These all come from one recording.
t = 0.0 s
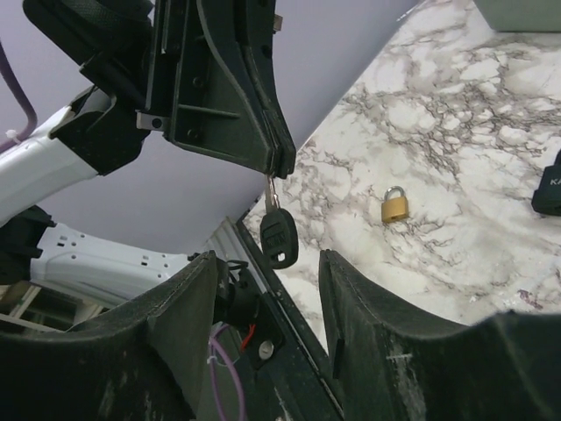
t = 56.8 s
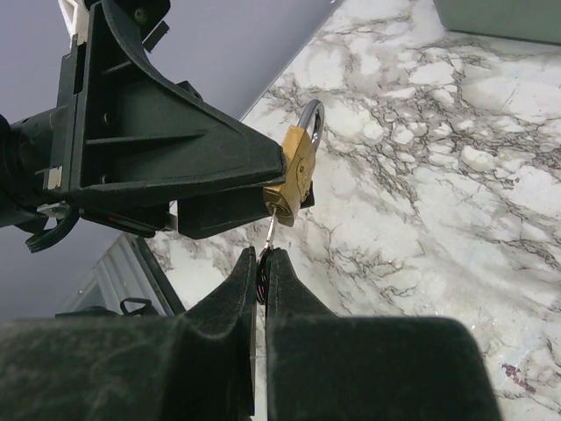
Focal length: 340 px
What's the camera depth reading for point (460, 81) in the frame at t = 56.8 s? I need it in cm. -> Its depth is about 41.4 centimetres.
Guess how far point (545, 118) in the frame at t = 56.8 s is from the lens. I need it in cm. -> About 34.2 centimetres from the camera.
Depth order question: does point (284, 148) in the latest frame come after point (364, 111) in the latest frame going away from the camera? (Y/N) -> N.
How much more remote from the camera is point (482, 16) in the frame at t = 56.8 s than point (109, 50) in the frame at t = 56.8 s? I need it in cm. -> Approximately 23.8 centimetres.
